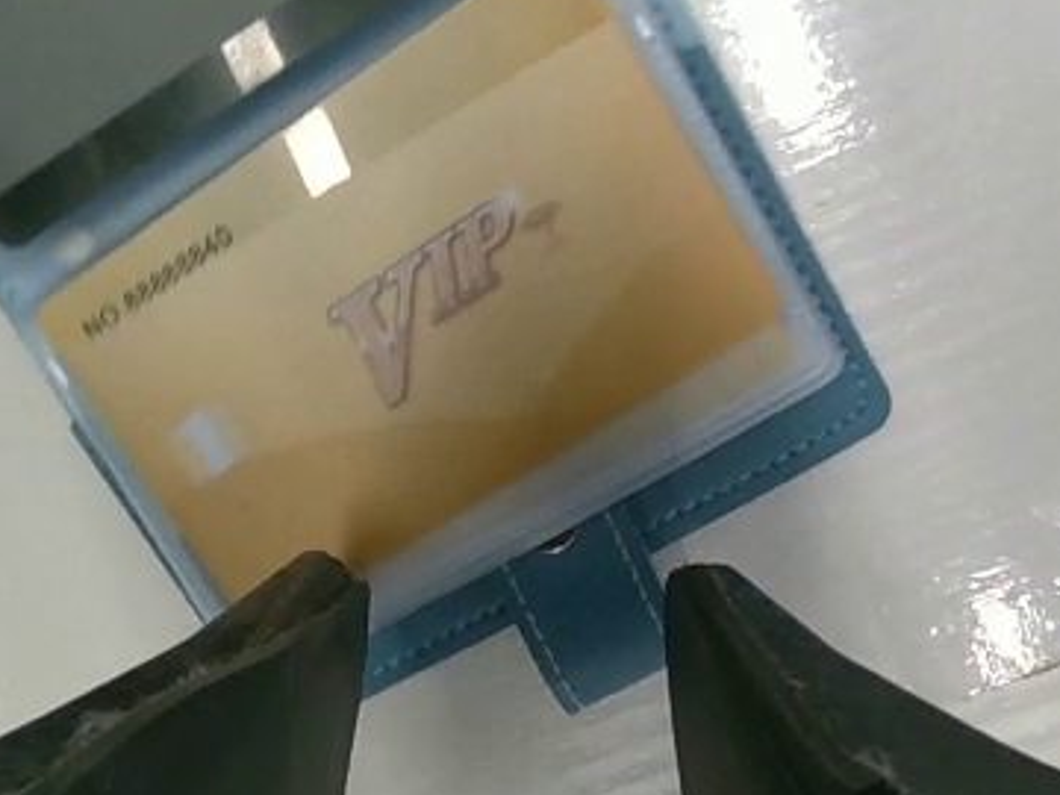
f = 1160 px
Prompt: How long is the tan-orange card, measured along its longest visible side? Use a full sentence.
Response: A ruler laid along the tan-orange card would read about 8.4 centimeters.

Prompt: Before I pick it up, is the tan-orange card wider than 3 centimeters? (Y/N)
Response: Y

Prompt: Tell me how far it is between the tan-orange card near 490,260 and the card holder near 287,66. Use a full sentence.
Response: Measured in 3D, the distance from the tan-orange card near 490,260 to the card holder near 287,66 is 3.7 centimeters.

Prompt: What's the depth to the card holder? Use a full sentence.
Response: Looking through the camera, the card holder is about 14.7 centimeters away.

